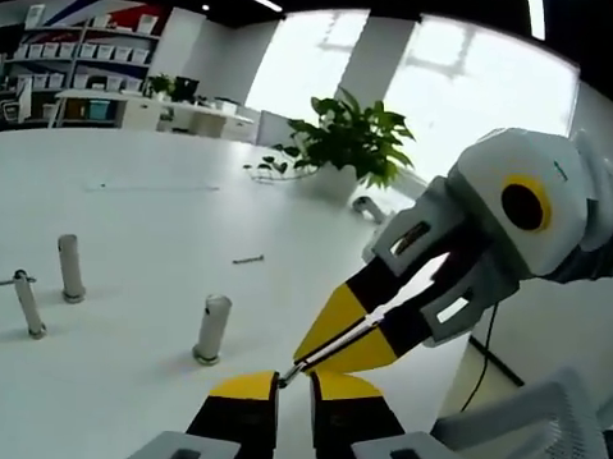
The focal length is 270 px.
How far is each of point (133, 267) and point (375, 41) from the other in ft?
10.857

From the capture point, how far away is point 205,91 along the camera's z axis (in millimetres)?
4961

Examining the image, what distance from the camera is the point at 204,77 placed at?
15.565 ft

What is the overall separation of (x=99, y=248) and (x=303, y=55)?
4.103m

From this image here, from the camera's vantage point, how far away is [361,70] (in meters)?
2.656

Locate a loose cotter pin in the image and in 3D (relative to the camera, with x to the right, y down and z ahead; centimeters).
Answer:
(246,258), at (-8.4, 4.1, 36.9)

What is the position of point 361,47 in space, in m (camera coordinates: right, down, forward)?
(0.679, -2.150, 2.624)

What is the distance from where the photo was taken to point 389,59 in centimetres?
242.0

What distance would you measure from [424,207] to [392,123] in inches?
28.29

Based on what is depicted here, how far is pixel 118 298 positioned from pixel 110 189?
0.279 metres

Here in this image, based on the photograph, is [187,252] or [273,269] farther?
[273,269]

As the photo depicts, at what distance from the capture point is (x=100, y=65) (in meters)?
3.058

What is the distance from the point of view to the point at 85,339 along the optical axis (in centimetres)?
15.4

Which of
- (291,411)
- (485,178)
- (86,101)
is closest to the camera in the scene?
(485,178)

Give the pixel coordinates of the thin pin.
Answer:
(27, 306)

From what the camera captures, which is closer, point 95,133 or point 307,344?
point 307,344

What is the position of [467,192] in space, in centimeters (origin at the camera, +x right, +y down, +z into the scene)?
(8.4, -2.1, 12.2)

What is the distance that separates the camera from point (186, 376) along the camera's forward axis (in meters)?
0.176

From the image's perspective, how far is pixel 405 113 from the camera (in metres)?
2.447
